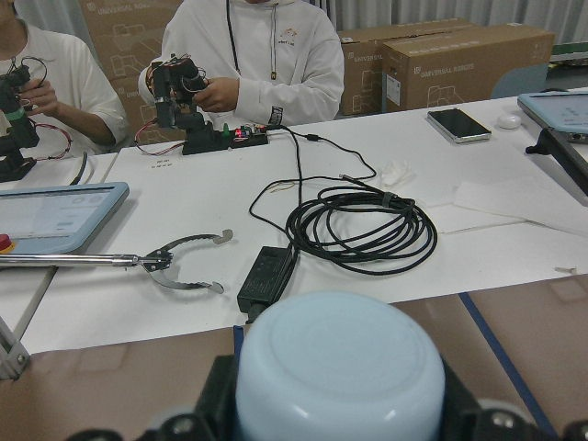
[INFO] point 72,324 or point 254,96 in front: point 72,324
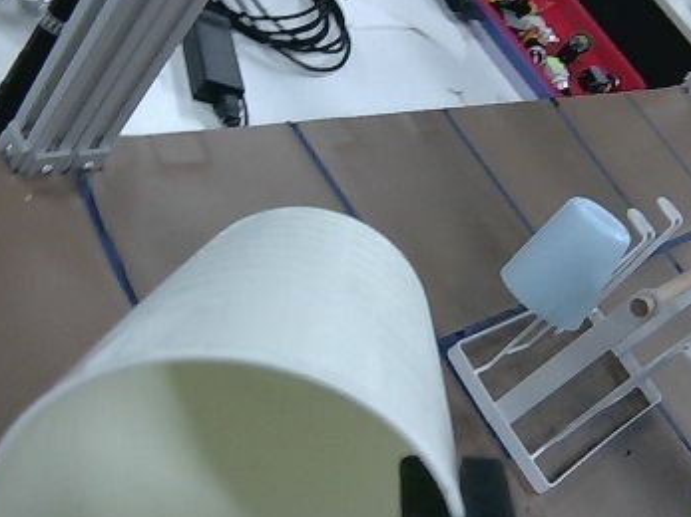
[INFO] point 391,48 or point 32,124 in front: point 32,124
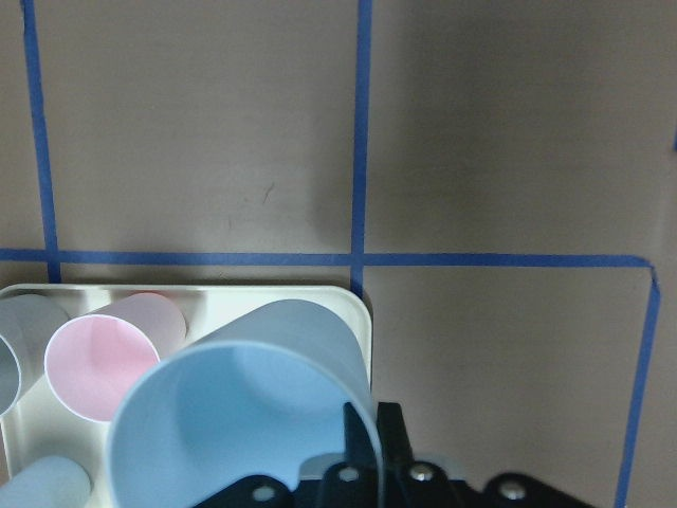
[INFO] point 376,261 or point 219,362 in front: point 219,362
